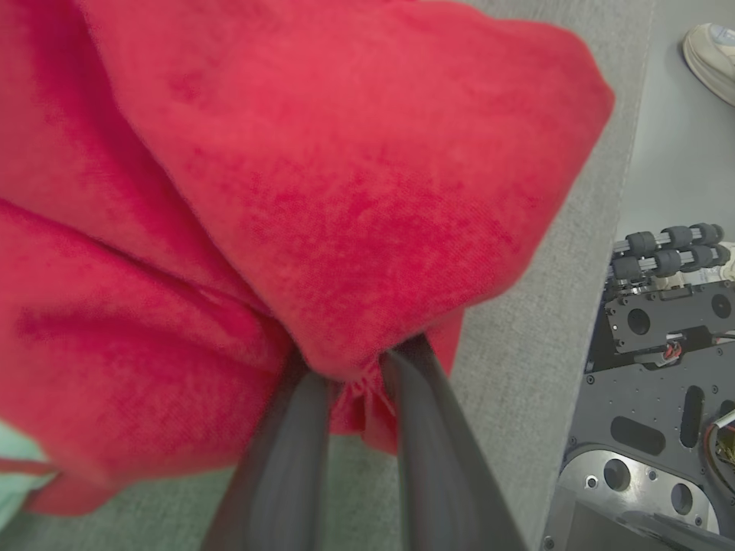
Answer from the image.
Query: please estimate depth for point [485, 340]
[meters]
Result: 0.125
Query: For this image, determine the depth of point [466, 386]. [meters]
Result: 0.120
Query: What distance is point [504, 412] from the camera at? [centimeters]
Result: 12.4
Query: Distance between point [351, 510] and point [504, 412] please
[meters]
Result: 0.057
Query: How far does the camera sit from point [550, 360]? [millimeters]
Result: 135
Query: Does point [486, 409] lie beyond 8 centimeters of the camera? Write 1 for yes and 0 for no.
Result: 1
